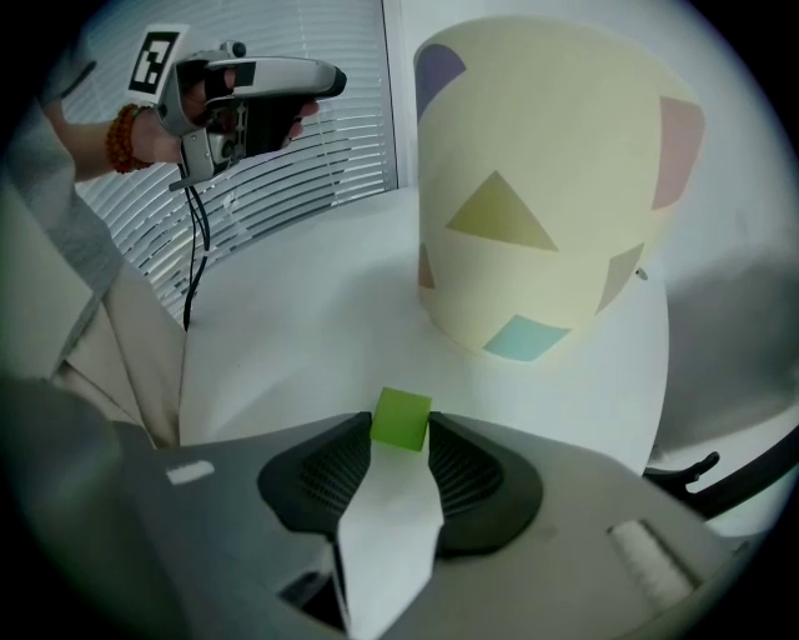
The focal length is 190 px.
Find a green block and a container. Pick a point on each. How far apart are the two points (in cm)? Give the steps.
Green block: at (401, 414), depth ≈ 10.9 cm
Container: at (549, 188), depth ≈ 5.0 cm
Difference in the image plane ≈ 12.0 cm
Depth difference = 10.9 − 5.0 = 5.9 cm
Distance = √(difference in the image plane² + depth difference²) = √(12.0² + 5.9²) = 13.4 cm
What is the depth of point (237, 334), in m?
0.181
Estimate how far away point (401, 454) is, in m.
0.110
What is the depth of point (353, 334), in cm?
17.2
